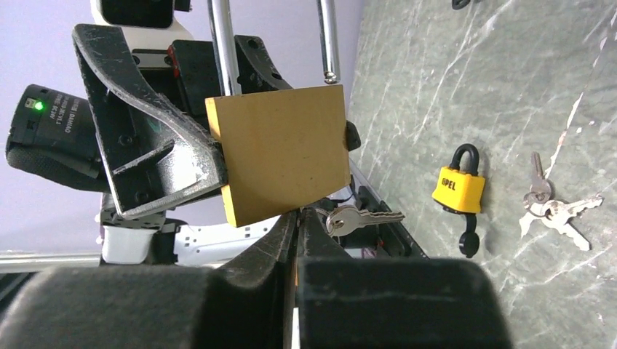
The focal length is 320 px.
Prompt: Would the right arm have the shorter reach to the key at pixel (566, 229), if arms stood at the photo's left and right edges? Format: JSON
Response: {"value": "yes"}

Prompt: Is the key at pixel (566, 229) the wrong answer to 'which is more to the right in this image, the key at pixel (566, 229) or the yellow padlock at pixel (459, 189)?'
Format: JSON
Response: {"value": "no"}

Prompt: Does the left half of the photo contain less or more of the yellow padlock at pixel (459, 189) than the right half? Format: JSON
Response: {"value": "less"}

